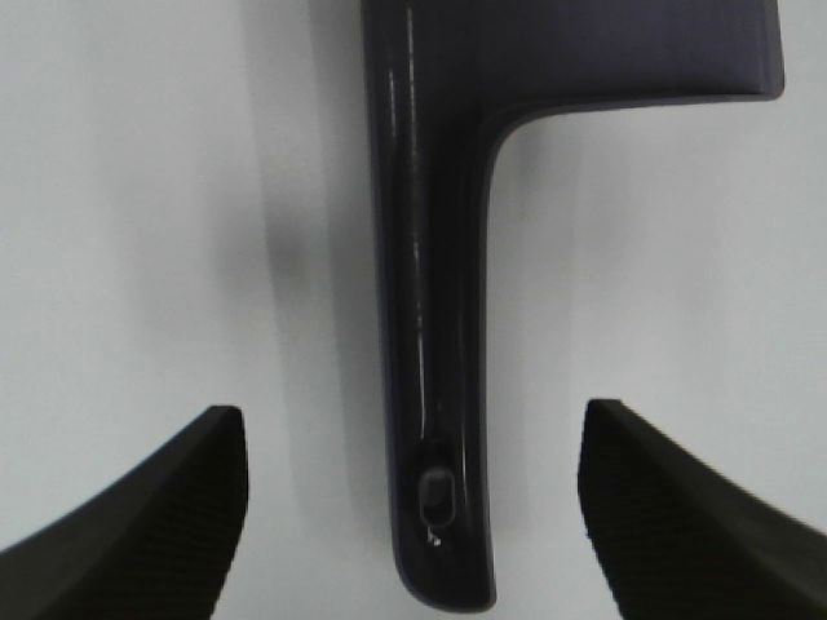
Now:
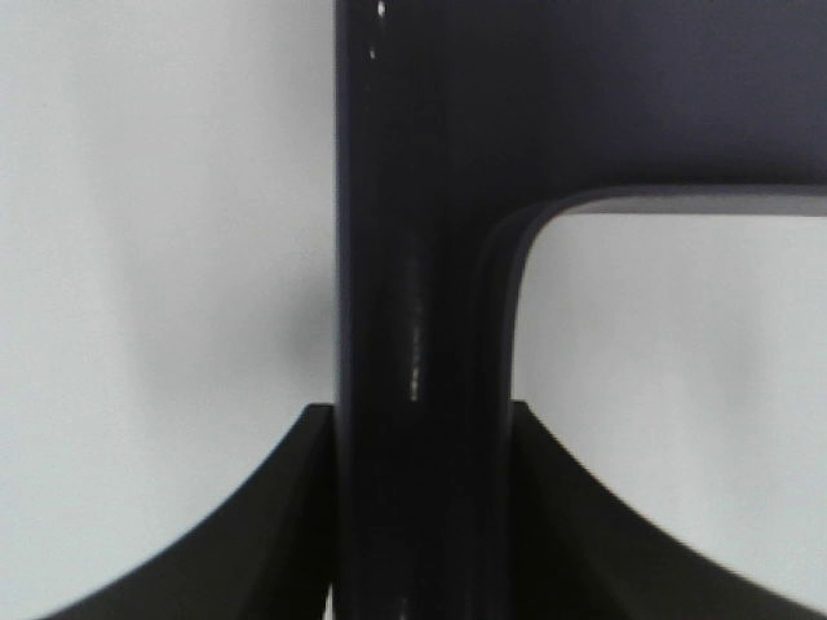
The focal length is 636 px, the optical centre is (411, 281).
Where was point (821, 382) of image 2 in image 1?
[779, 229]
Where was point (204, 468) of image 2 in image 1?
[190, 300]
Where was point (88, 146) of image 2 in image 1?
out of view
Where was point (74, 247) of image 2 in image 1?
[50, 66]
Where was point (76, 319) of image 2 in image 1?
[55, 143]
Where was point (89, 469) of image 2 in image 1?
[75, 298]
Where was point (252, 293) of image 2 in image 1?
[235, 123]
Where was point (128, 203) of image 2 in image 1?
[105, 20]
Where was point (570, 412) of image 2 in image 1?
[544, 254]
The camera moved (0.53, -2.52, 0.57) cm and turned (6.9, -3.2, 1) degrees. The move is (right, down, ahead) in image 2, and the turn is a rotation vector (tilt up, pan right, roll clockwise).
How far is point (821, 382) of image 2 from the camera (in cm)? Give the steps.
In image 1: (779, 229)
Lens distortion: small
Without the rotation = (779, 229) rotated by (-6.9, 3.2, -1) degrees = (826, 298)
Parallax in y = 298 - 382 = -84 px
Pixels from centre = 298 - 281 = 17 px
Depth = (focal length · move down - pixels from centre · move ahead) / parallax = (636 · (-2.52) - 17 · 0.57) / (-84) = (-1602.72 - 9.69) / (-84) = -1612.41 / (-84) = 19.2 cm
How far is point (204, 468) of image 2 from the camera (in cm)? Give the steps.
In image 1: (190, 300)
Lens distortion: small
Without the rotation = (190, 300) rotated by (-6.9, 3.2, -1) degrees = (228, 380)
Parallax in y = 380 - 468 = -88 px
Pixels from centre = 380 - 281 = 99 px
Depth = (focal length · move down - pixels from centre · move ahead) / parallax = (636 · (-2.52) - 99 · 0.57) / (-88) = (-1602.72 - 56.43) / (-88) = -1659.15 / (-88) = 18.9 cm
